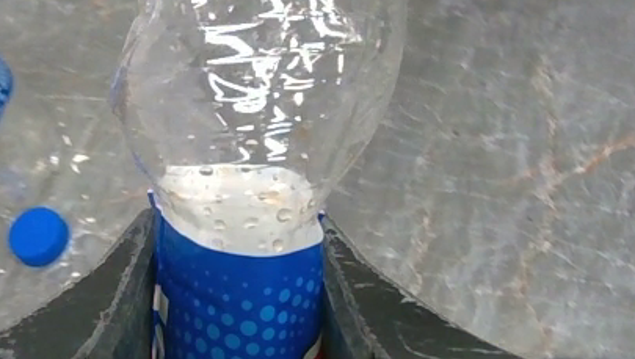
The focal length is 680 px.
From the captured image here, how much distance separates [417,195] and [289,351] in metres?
0.247

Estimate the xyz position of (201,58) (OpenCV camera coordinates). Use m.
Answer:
(-0.017, -0.018, 0.098)

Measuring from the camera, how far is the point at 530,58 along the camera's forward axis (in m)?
0.385

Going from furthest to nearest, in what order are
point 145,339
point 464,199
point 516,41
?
point 516,41 > point 464,199 > point 145,339

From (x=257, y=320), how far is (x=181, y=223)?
1.9cm

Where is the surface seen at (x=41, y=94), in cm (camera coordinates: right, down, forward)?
(-17.2, -5.3, 40.5)

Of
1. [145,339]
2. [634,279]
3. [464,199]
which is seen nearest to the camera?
[145,339]

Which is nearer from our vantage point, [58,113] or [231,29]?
[231,29]

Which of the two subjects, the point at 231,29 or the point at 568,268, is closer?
the point at 231,29

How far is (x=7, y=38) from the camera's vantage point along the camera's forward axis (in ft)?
1.422

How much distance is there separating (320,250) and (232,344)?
0.021 meters

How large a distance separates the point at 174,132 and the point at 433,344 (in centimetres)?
4.7

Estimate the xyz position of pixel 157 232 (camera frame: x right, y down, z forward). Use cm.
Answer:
(-2.8, 0.9, 11.7)

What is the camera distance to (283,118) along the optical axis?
10.2cm

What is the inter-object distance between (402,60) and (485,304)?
14.8cm

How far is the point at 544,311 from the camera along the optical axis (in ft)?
1.023

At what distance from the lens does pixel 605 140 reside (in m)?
0.354

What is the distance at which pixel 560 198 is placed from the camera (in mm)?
339

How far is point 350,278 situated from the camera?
0.345 feet

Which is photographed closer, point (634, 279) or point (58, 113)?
point (634, 279)

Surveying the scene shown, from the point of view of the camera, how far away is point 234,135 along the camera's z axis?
0.101 meters

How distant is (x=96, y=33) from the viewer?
427mm

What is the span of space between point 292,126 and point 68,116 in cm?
32.7
